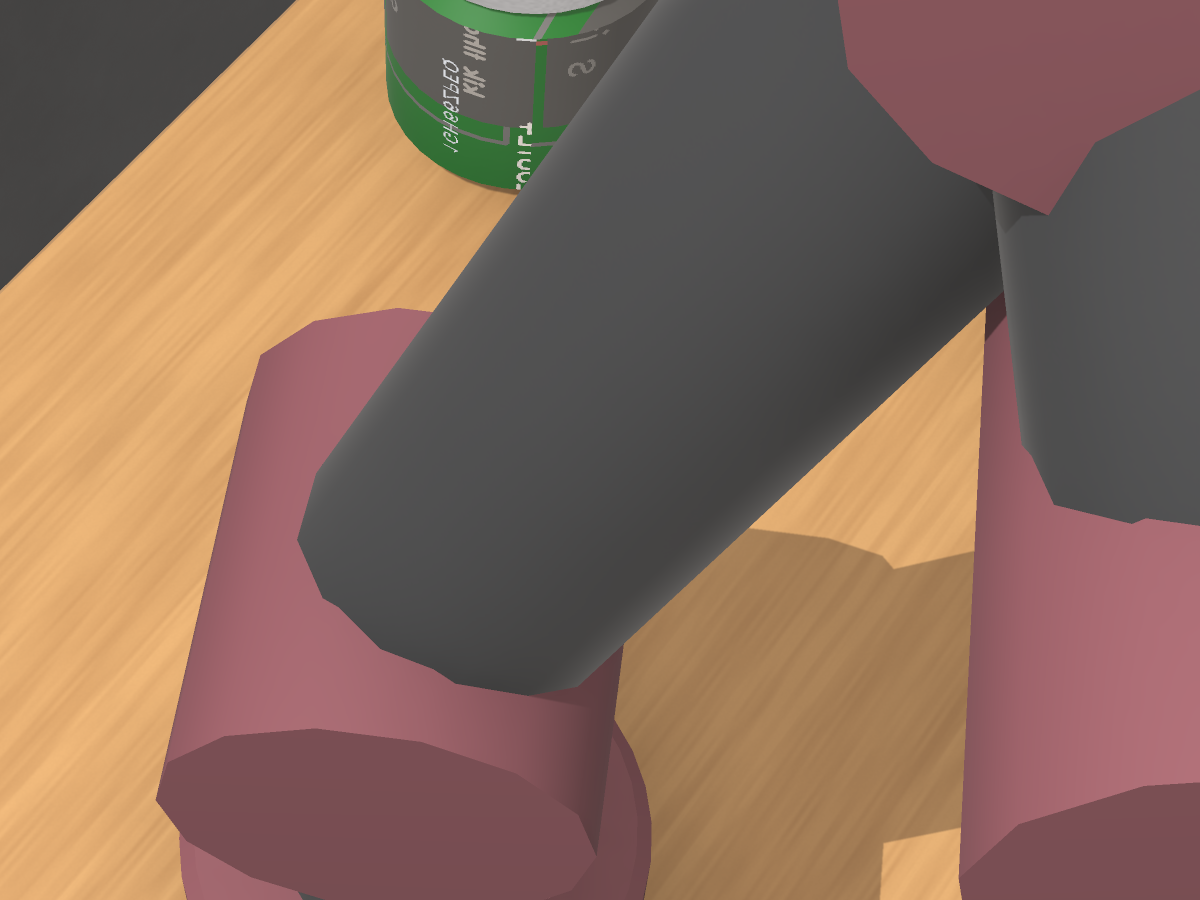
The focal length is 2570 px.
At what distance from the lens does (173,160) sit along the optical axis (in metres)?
0.815

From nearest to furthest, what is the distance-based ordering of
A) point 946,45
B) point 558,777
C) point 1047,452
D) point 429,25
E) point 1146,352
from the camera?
point 946,45, point 1146,352, point 1047,452, point 558,777, point 429,25

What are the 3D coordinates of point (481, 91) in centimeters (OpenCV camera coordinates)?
(-3.6, -10.8, 77.1)

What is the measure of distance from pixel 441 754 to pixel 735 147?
0.571ft

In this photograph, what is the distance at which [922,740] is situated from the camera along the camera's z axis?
72.3cm

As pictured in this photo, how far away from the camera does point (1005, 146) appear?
12.90 inches

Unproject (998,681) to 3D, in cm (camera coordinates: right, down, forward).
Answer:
(5.6, 3.3, 36.1)

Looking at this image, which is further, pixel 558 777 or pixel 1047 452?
pixel 558 777

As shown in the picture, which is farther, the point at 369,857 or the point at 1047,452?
the point at 369,857

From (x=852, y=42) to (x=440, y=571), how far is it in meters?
0.193

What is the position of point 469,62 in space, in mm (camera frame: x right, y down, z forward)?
(-39, -115, 762)

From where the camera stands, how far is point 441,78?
77.5cm

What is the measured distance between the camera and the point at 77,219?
80.1 cm

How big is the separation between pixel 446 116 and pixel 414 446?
1.085ft

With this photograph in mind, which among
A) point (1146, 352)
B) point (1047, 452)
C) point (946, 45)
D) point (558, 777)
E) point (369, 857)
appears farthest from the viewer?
point (369, 857)

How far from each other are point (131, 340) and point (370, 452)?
30.4 centimetres

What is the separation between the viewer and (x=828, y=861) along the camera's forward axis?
702 millimetres

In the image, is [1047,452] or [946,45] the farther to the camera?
[1047,452]

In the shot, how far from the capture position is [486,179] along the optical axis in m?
0.807

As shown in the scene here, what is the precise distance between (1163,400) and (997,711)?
0.169ft

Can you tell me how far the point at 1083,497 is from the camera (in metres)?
0.355

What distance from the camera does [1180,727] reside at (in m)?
0.328

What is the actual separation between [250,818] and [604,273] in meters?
0.187
